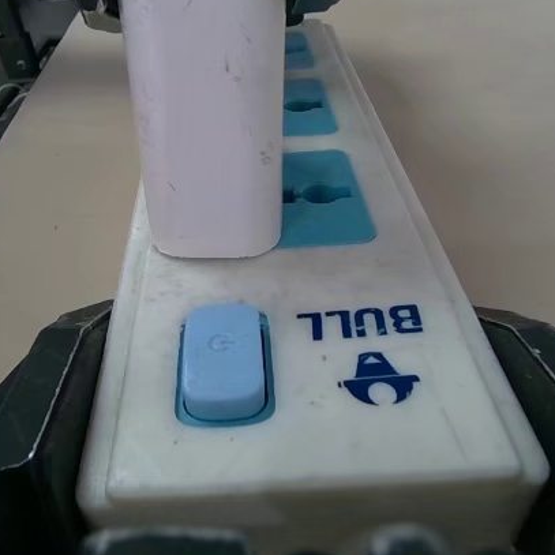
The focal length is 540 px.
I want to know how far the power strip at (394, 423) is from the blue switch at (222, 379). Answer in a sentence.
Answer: A string stretched from the power strip at (394, 423) to the blue switch at (222, 379) would measure 2.2 centimetres.
